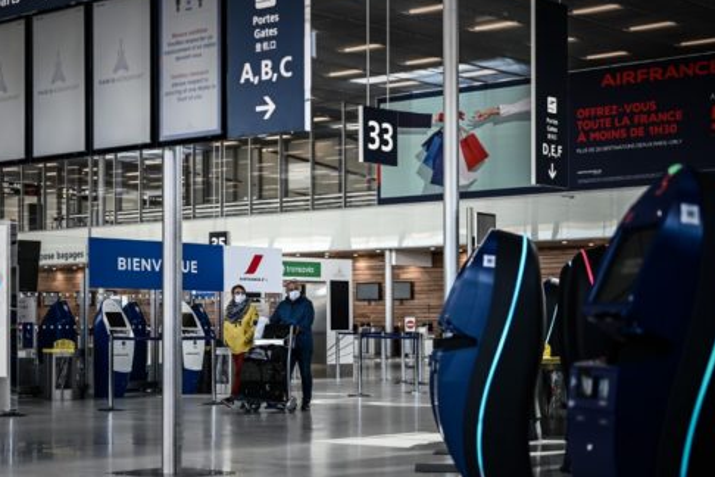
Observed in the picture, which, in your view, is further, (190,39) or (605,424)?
(190,39)

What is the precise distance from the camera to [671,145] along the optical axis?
2272 cm

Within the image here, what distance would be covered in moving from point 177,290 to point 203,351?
13150 mm

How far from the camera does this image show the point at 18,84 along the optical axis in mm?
10875

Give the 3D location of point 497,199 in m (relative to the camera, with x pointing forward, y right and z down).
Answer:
(28.40, 2.93, -0.81)

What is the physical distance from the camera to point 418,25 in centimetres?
2370

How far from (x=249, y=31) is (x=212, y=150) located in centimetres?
2739

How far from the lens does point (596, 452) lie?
4.39 metres

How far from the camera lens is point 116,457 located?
11286 millimetres

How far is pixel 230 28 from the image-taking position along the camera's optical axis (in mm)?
9450

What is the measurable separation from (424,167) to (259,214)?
25.1ft

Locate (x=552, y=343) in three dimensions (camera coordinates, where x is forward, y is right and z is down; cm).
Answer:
(1493, 214, 115)

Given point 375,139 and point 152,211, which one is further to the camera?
point 152,211

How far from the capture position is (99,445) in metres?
12.5

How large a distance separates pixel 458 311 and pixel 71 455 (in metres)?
5.42

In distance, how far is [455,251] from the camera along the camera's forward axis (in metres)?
11.7

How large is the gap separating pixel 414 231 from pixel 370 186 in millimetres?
2469

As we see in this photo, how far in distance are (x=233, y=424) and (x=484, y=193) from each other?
1193 centimetres

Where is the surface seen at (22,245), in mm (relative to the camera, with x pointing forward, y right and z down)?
(21889, -5412, 107)

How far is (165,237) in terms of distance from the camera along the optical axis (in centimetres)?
978

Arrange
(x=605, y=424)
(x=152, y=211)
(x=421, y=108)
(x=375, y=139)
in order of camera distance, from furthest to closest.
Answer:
(x=152, y=211) > (x=421, y=108) > (x=375, y=139) > (x=605, y=424)

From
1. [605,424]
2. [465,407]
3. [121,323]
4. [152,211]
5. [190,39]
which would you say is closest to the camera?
[605,424]
